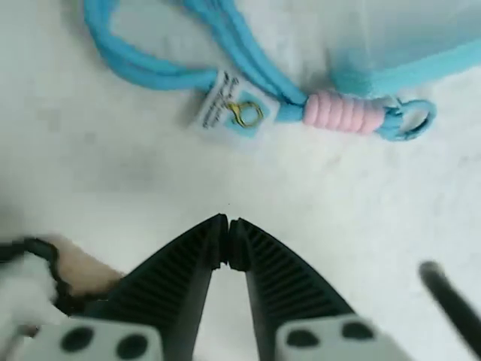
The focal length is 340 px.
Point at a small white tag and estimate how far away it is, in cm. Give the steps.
Location: (237, 112)
Edges: (206, 97), (267, 128)
Size in pixels = √((267 - 206)² + (128 - 97)²) = 68 px
Physical size ≈ 3.2 cm
Depth = focal length · physical size / size in pixels = 340 · 3.2 / 68 = 16.0 cm
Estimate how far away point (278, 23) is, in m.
0.148
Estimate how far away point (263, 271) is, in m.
0.101
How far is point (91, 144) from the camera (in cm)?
16.6
